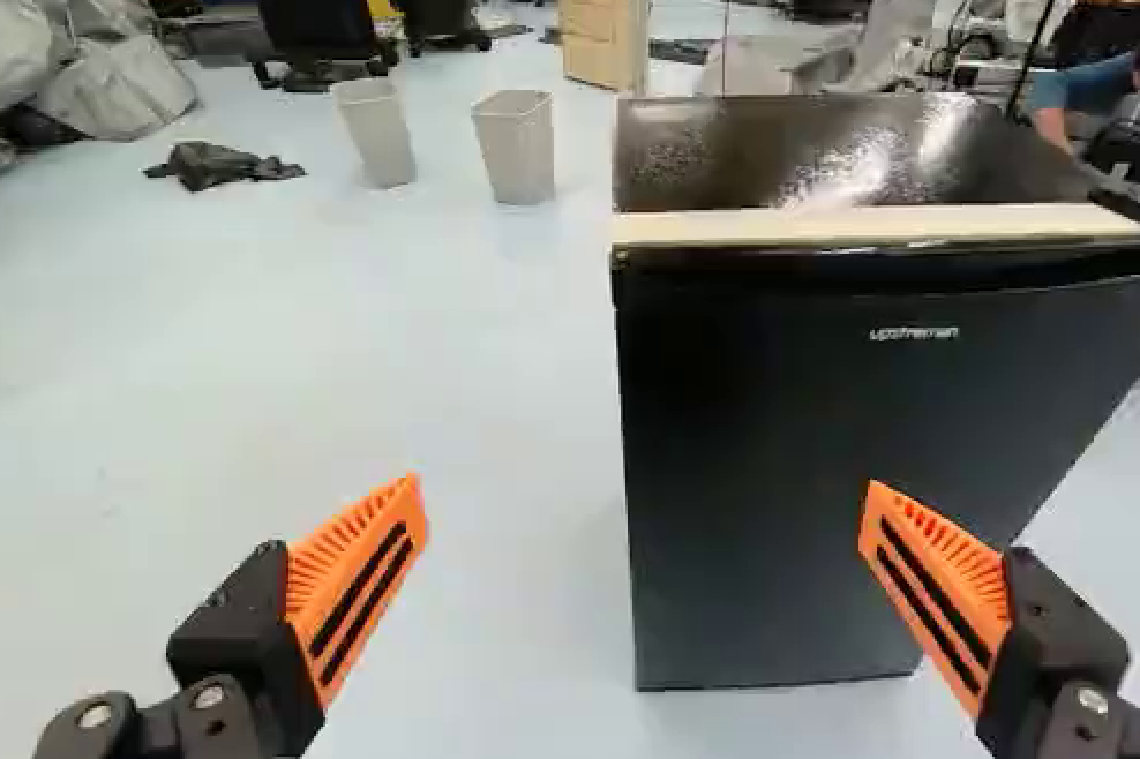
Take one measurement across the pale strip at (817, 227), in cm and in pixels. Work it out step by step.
True size ≈ 42.2 cm
Edge pixels: (612, 232), (1131, 221)
Size in the image = √((1131 - 612)² + (232 - 221)²) = 519 px
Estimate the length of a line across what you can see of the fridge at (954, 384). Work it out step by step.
True size ≈ 45.8 cm
Edge pixels: (621, 395), (1135, 379)
Size in the image = √((1135 - 621)² + (395 - 379)²) = 514 px
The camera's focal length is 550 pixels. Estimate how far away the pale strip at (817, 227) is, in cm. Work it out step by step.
Depth = focal length × true size / size in the image = 550 × 42.2 / 519 = 44.7 cm
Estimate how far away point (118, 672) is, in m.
0.922
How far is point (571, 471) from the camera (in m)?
1.250
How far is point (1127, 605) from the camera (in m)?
1.001
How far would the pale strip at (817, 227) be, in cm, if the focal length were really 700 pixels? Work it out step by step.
Depth = focal length × true size / size in the image = 700 × 42.2 / 519 = 56.9 cm
